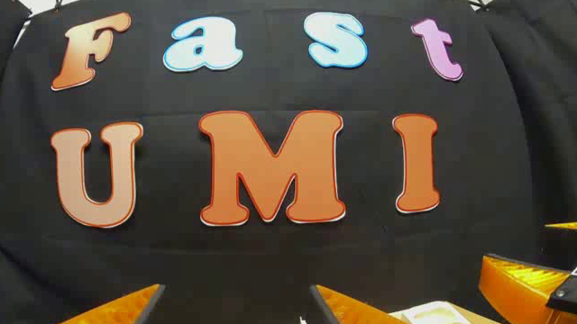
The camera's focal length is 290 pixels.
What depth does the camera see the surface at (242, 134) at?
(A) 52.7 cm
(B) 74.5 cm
(B) 74.5 cm

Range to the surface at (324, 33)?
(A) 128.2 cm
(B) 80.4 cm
(B) 80.4 cm

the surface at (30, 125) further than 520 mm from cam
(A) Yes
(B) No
(A) Yes

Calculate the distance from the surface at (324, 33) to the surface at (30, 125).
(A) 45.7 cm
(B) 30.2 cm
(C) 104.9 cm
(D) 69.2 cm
(C) 104.9 cm

